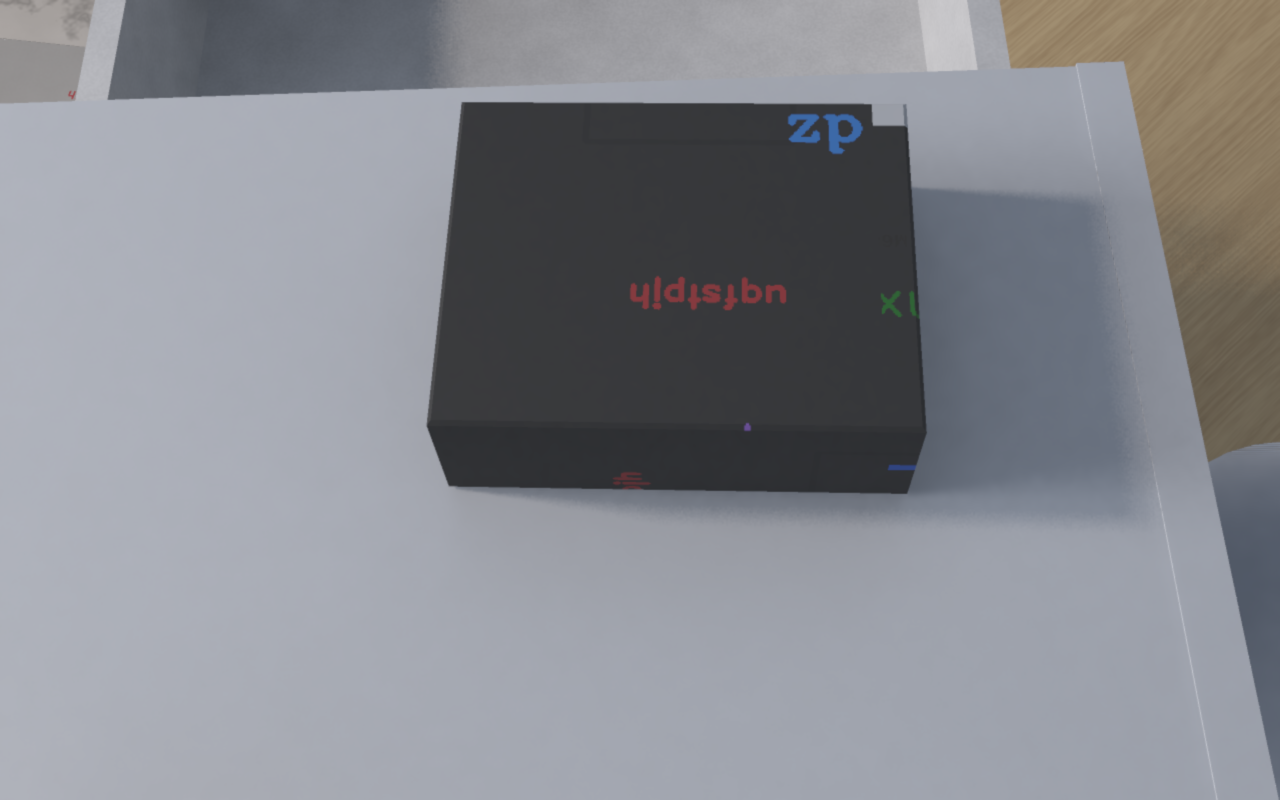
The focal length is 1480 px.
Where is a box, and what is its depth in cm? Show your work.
Position in the image: (680, 299)
Edges: (441, 294), (918, 299)
Apparent span = sqrt((918 - 441)^2 + (299 - 294)^2) = 477 px
True span ≈ 8.7 cm
Depth = focal length * true span / apparent span = 1480 * 8.7 / 477 = 27.0 cm
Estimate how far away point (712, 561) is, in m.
0.278
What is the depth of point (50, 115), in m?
0.331
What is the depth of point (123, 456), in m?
0.292
